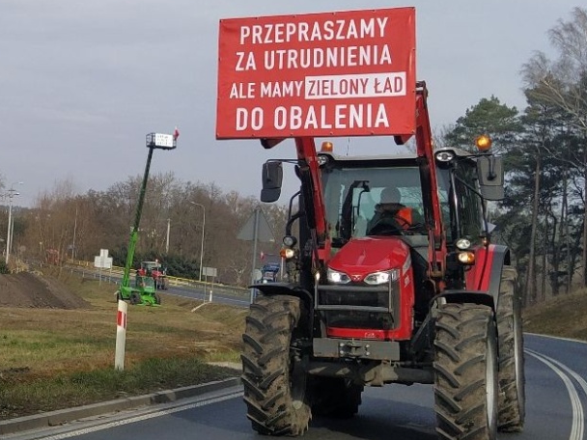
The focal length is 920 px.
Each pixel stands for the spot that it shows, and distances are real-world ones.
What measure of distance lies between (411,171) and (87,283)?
70579 millimetres

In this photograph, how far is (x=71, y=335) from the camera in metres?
22.7

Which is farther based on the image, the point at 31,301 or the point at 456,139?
the point at 456,139

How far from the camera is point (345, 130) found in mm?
8730

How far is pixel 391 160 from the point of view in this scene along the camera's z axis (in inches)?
394

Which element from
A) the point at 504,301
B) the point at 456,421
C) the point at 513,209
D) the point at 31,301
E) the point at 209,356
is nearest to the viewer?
the point at 456,421

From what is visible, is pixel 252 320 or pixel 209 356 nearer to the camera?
pixel 252 320

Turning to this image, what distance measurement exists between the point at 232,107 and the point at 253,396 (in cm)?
282

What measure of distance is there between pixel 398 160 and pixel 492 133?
5386 centimetres

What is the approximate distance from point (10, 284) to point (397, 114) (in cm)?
3924

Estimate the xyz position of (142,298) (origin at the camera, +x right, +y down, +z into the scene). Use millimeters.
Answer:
(-8927, 4653, 54714)

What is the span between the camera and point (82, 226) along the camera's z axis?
74579 millimetres

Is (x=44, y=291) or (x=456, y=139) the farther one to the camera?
(x=456, y=139)

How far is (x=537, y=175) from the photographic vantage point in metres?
63.5

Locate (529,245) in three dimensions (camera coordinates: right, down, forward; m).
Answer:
(18.24, 1.97, 70.91)

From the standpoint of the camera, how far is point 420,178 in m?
9.60

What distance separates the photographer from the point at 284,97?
888 cm

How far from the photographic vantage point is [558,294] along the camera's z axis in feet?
225

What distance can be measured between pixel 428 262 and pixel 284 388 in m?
1.91

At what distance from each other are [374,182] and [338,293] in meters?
1.77

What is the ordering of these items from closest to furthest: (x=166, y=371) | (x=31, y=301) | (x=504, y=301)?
(x=504, y=301) < (x=166, y=371) < (x=31, y=301)

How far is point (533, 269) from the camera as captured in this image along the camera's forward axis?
229 feet

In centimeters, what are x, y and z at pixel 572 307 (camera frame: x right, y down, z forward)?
(1535, 481, 5049)
